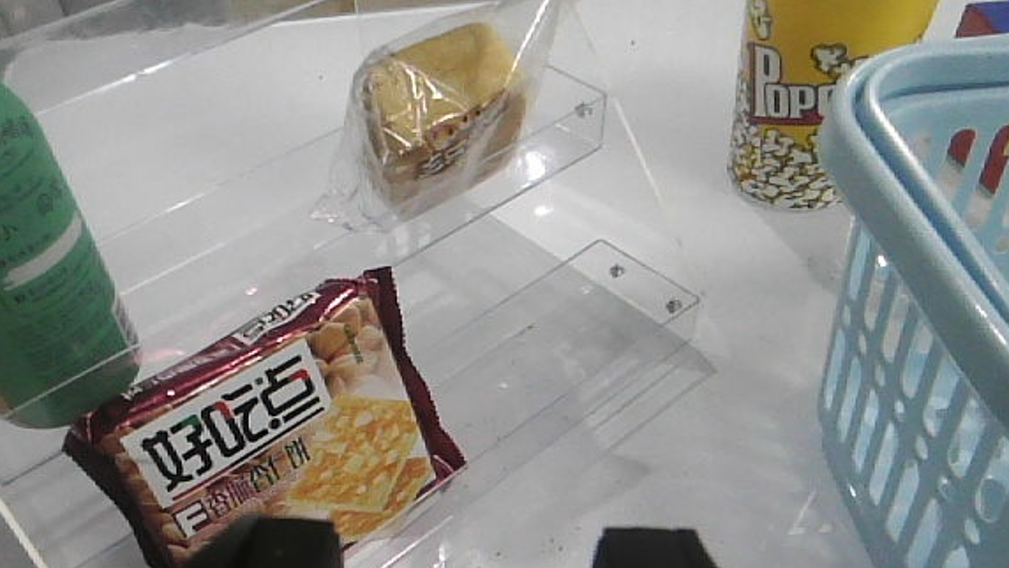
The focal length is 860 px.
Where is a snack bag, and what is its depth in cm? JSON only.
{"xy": [440, 99], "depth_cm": 37.7}
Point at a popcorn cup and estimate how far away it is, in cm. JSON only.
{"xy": [805, 43], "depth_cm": 49.4}
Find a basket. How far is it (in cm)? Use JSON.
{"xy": [925, 403], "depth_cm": 32.2}
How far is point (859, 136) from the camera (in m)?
0.312
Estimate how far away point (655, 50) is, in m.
0.740
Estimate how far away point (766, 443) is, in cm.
45.2
